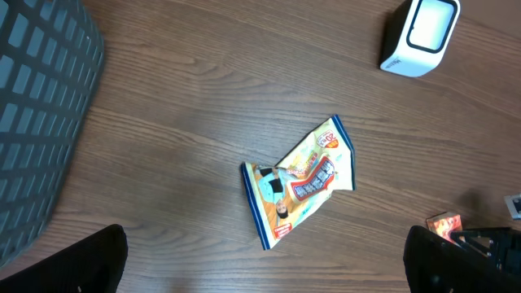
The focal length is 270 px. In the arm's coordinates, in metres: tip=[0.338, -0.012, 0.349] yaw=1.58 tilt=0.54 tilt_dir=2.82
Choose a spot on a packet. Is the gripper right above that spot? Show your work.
Packet: pixel (290, 187)
Spot straight below the gripper: (219, 178)
Gap right in the image ≈ 0.108 m
Gap up in the image ≈ -0.011 m
Image right, in the arm's axes = (cos(yaw), sin(yaw)) = (cos(1.58), sin(1.58)) = (-0.009, 1.000)
Image up, in the arm's axes = (-sin(yaw), cos(yaw)) = (-1.000, -0.009)
Move = gap right × image right + gap up × image up = 0.108 × (-0.009, 1.000) + (-0.011) × (-1.000, -0.009) = (0.010, 0.108) m
New position = tip + move = (0.338, -0.012) + (0.010, 0.108) = (0.348, 0.096) m
Length of the move = √(0.010² + 0.108²) = 0.108 m
Lined up (within 0.02 m)? 0.108 ≥ 0.02, so no
